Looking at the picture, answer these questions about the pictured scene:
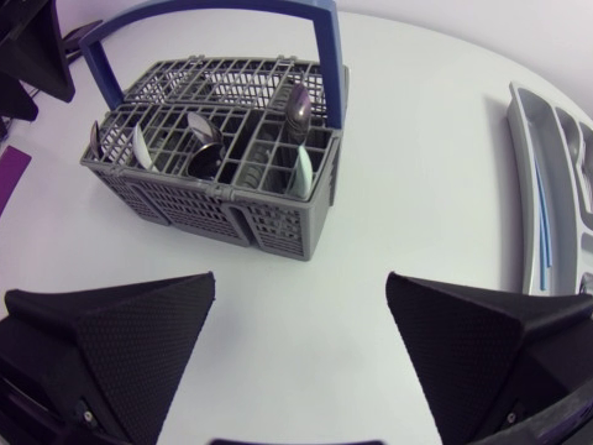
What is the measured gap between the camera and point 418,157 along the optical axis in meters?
0.316

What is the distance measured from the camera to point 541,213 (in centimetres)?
26.6

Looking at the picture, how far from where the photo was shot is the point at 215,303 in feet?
0.846

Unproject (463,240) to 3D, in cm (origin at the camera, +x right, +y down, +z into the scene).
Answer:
(18.1, 2.1, 26.7)

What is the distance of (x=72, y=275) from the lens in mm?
276

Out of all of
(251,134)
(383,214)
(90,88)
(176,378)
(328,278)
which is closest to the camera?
(176,378)

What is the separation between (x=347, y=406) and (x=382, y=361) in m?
0.052

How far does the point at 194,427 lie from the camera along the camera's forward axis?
20.4cm

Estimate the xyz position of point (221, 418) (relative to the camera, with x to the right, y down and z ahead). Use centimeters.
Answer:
(-7.0, 18.3, 20.8)

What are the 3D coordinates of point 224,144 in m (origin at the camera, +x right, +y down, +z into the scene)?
(-0.051, -0.055, 0.187)

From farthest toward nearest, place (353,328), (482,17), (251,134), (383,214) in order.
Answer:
1. (482,17)
2. (383,214)
3. (353,328)
4. (251,134)

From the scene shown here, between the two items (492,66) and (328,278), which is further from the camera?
(492,66)

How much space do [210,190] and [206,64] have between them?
151mm

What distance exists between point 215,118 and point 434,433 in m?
0.340

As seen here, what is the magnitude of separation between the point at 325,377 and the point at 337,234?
0.461 feet

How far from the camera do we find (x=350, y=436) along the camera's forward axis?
19.5 cm

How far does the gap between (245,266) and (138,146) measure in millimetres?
151

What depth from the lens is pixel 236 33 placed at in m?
0.482

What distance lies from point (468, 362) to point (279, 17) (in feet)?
2.201

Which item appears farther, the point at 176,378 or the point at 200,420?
the point at 200,420

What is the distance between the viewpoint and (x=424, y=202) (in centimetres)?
29.0

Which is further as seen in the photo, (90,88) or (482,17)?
(90,88)

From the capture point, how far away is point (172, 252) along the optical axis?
28.3 centimetres
